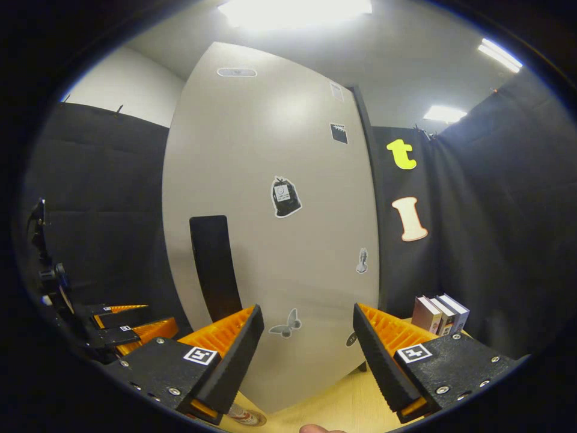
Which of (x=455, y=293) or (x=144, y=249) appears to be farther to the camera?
(x=144, y=249)

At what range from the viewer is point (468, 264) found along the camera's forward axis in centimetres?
63.9

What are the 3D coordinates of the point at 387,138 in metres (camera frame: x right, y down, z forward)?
(0.727, -0.672, 1.187)

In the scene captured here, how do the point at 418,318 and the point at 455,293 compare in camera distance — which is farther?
the point at 455,293

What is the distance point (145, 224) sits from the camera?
0.98 meters

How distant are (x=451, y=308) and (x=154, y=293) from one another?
4.884 ft

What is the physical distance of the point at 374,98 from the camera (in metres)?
2.08

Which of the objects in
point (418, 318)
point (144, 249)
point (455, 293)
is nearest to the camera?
point (418, 318)

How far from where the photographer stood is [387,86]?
5.842 ft

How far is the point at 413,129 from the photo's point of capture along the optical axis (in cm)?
116.4

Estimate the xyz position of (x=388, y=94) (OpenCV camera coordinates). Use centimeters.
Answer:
(135.9, -200.4, 192.7)

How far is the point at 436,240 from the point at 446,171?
0.53 m

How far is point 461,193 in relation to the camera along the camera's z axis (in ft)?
2.52

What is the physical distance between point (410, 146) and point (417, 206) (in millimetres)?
567

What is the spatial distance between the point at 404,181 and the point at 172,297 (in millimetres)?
1700

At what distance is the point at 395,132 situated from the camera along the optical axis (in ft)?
3.92

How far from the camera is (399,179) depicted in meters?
1.05

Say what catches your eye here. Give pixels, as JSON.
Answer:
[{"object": "black handle", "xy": [214, 264]}, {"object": "red band", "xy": [246, 416]}]
